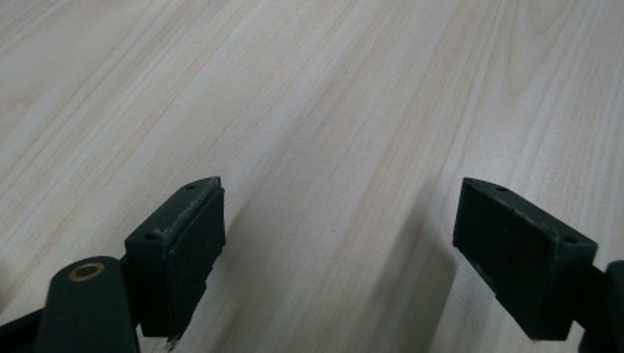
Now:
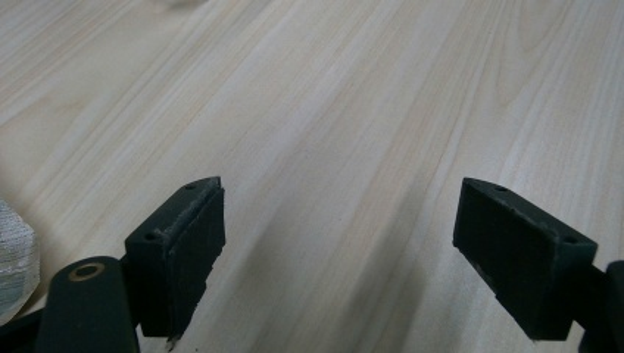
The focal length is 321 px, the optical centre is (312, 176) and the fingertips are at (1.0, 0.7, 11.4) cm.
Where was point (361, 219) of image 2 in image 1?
[358, 229]
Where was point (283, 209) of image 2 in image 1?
[268, 219]
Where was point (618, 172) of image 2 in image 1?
out of view
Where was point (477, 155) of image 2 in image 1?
[487, 152]
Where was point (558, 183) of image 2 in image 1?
[577, 183]
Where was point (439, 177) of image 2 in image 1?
[445, 178]
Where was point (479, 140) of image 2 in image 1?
[488, 135]
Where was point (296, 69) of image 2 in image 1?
[281, 56]
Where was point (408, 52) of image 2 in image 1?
[407, 35]
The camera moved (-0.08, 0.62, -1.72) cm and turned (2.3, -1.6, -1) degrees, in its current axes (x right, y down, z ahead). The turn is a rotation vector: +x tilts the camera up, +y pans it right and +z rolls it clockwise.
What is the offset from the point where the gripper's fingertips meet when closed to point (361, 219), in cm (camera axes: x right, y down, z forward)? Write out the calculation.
In image 1: (358, 229)
Lens distortion: small
Without the rotation = (358, 229) rotated by (-2.3, 1.6, 1) degrees = (367, 243)
Disparity in y = 243 - 219 = 24 px
Pixels from centre = 243 - 176 = 67 px
Depth = (focal length · move down - pixels from centre · move ahead) / disparity = (321 · 0.62 - 67 · (-1.72)) / 24 = (199.02 - (-115.24)) / 24 = 314.26 / 24 = 13.1 cm
Right of the camera = (x - centre x) · depth / focal length = (361 - 312) · 13.1 / 321 = 2.0 cm
Down from the camera = (y - centre y) · depth / focal length = (219 - 176) · 13.1 / 321 = 1.8 cm
Offset = (right, down, depth) - fingertips = (2.0, 1.8, 13.1) - (1.0, 0.7, 11.4) = (1.0, 1.1, 1.7) cm
Is that point where the fingertips would close? maybe
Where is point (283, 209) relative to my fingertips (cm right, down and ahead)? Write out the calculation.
In image 1: (268, 219)
Lens distortion: small
Without the rotation = (268, 219) rotated by (-2.3, 1.6, 1) degrees = (276, 231)
Disparity in y = 231 - 209 = 22 px
Pixels from centre = 231 - 176 = 55 px
Depth = (focal length · move down - pixels from centre · move ahead) / disparity = (321 · 0.62 - 55 · (-1.72)) / 22 = (199.02 - (-94.6)) / 22 = 293.62 / 22 = 13.3 cm
Right of the camera = (x - centre x) · depth / focal length = (283 - 312) · 13.3 / 321 = -1.2 cm
Down from the camera = (y - centre y) · depth / focal length = (209 - 176) · 13.3 / 321 = 1.4 cm
Offset = (right, down, depth) - fingertips = (-1.2, 1.4, 13.3) - (1.0, 0.7, 11.4) = (-2.2, 0.7, 1.9) cm
Is that point where the fingertips would close? no
